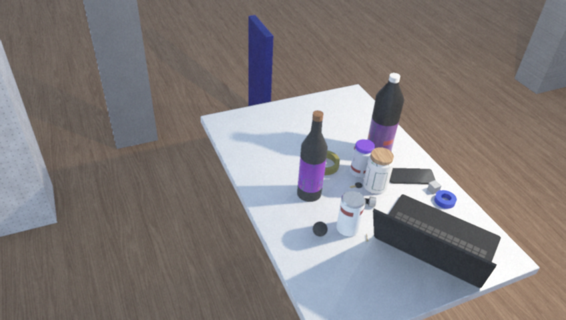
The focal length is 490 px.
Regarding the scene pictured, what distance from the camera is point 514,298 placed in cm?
205.0

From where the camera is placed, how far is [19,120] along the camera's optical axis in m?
1.890

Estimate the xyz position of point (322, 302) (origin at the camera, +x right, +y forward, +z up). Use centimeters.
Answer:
(9.7, 122.7, -35.5)

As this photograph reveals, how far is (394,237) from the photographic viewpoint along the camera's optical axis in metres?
1.303

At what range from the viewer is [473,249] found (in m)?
1.362

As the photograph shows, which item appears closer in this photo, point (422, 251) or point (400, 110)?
point (422, 251)

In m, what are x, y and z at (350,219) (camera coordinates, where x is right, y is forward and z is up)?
(0.185, 1.344, -0.163)

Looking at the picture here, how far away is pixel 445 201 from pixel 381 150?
0.249 meters

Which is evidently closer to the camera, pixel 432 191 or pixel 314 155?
pixel 314 155

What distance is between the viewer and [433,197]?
5.028 feet

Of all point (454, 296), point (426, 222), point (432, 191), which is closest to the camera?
point (454, 296)

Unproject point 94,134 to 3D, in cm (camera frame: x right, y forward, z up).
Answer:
(-105.0, 274.4, 14.3)

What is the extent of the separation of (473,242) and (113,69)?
5.885 ft

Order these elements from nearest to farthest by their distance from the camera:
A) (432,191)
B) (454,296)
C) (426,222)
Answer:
(454,296) < (426,222) < (432,191)

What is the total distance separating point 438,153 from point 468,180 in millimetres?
244

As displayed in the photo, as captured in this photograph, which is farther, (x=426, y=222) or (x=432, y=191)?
(x=432, y=191)

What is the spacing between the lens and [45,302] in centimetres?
193.5

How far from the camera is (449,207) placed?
149.2 centimetres

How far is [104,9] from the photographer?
2.173 m

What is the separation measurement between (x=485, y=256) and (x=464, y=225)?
4.47 inches

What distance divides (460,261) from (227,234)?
1252 millimetres

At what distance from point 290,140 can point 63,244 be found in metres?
1.164

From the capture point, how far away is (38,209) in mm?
2157
